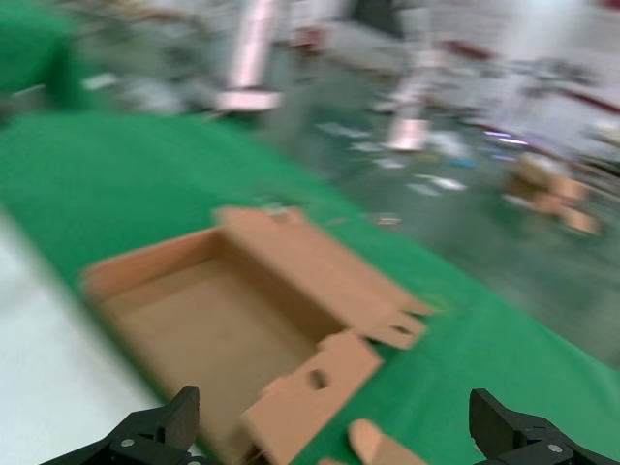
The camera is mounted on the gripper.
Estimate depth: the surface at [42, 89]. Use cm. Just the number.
128.8

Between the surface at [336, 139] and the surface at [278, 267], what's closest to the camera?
surface at [278, 267]

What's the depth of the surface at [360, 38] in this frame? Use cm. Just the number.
541.8

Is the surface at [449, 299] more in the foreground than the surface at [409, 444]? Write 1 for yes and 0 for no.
0

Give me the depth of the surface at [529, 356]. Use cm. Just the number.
58.0

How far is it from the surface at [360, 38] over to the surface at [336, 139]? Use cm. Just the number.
271.4

